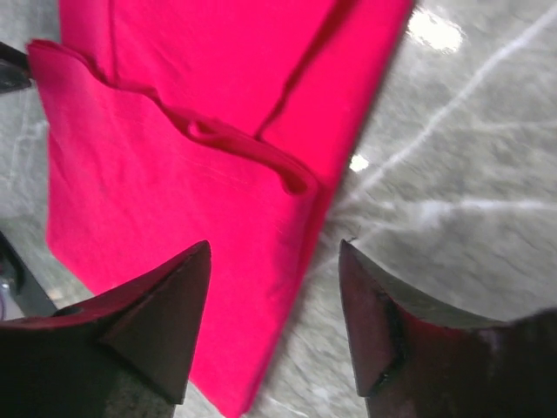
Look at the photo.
The spot at pixel 376,106 appears at a camera distance of 147 mm.
Measured from the camera, the spot at pixel 441,68 is 129 mm away.
The range offset of the spot at pixel 119,104 beyond the spot at pixel 537,308 is 79 mm.
The range from the camera to the spot at pixel 504,132 is 124 mm.
The distance between the lens and the spot at pixel 107,63 is 216 mm.
